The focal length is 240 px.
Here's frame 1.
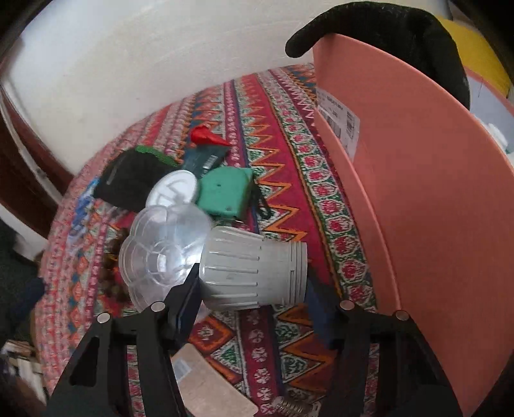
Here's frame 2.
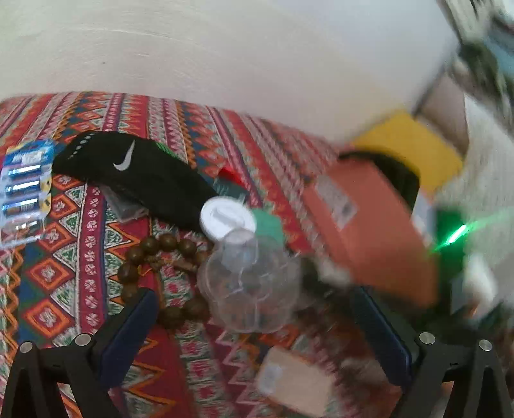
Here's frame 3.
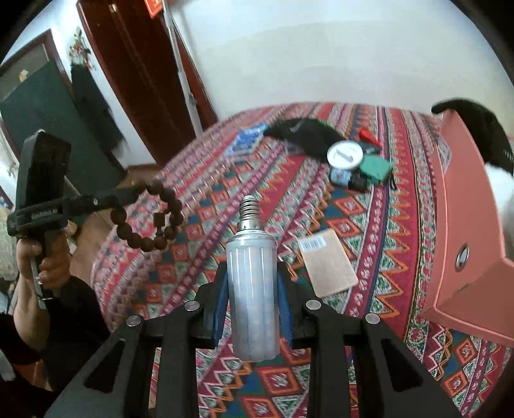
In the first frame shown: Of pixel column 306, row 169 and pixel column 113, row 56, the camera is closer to pixel column 306, row 169.
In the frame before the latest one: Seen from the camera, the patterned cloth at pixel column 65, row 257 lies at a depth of 6.5in.
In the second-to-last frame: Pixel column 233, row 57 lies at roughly 19.1in from the camera.
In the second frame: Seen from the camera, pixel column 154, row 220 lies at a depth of 9.5in.
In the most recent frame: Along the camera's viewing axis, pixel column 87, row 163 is 66.8in out.
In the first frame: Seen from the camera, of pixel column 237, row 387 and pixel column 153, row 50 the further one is pixel column 153, row 50.
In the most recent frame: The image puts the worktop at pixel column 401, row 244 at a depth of 9.8in.
